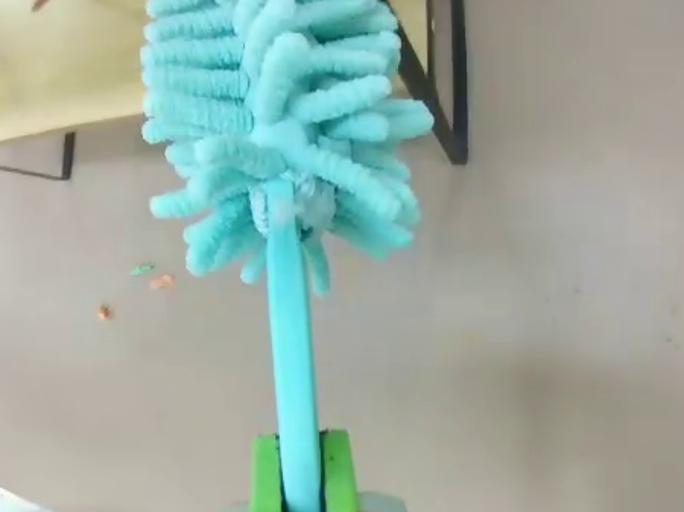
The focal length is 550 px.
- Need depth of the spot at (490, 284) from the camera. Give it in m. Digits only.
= 0.396
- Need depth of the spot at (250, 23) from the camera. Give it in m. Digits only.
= 0.130
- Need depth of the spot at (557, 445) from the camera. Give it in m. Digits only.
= 0.374
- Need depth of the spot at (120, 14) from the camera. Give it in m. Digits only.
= 0.310
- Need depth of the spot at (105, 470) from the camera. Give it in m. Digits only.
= 0.504
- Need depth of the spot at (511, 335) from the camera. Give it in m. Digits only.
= 0.389
